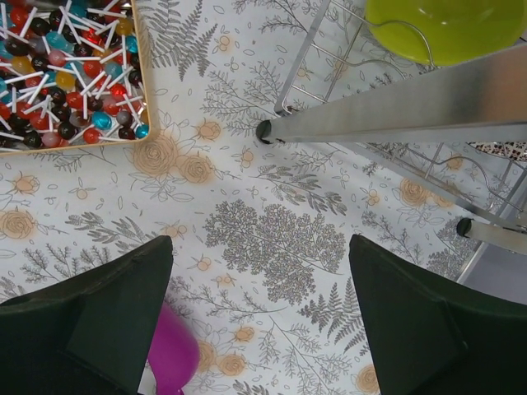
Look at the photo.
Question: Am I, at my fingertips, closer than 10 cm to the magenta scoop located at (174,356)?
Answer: No

